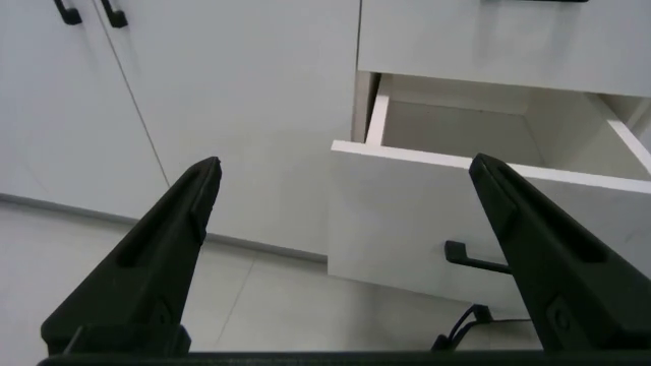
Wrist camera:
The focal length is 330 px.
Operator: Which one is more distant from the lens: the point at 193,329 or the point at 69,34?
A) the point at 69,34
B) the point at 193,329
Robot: B
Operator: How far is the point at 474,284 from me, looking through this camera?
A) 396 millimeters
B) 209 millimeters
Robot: A
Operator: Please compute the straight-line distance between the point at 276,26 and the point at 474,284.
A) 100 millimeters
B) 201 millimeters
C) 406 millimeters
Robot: C
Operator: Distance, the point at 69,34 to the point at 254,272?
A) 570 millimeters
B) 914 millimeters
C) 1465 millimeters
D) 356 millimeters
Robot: A
